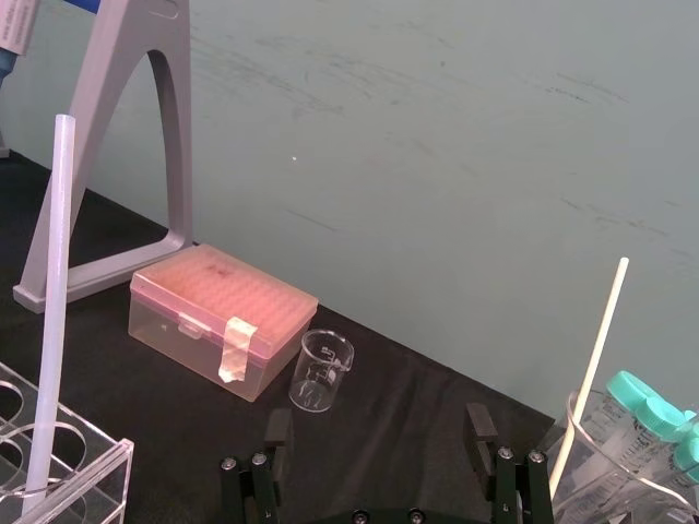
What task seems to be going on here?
The robot seems to be handling labware on a black-covered bench.
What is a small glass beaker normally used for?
Holding, mixing and pouring liquids.
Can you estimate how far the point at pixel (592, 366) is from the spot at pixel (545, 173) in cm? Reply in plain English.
~39.0 cm
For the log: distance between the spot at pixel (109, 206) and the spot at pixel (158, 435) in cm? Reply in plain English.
Looks like 32.6 cm.
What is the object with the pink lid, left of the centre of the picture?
It is a pipette tip box with a clear base and a piece of tape on the front.
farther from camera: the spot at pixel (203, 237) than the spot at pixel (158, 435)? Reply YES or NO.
YES
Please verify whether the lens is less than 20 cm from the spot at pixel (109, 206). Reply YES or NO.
NO
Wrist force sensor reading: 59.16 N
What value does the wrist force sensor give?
59.16 N
